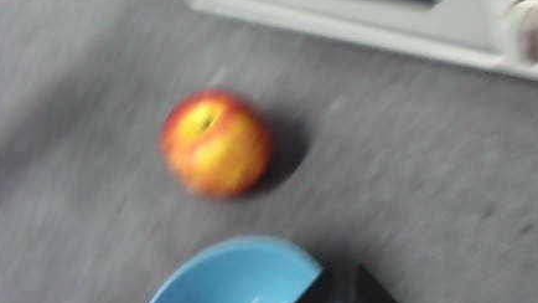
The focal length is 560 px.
fingertips to the apple under 15 centimeters?
1) No 2) Yes
1
Does the blue bowl @ (228,294) lie left or right of the jaws?
1) right 2) left
2
How much approach distance remains between the fingertips and the blue bowl @ (228,294)?
1) 28.8 centimeters 2) 17.9 centimeters 3) 11.1 centimeters
2
Up or down in the image to point at the blue bowl @ (228,294)?
1) down 2) up
1
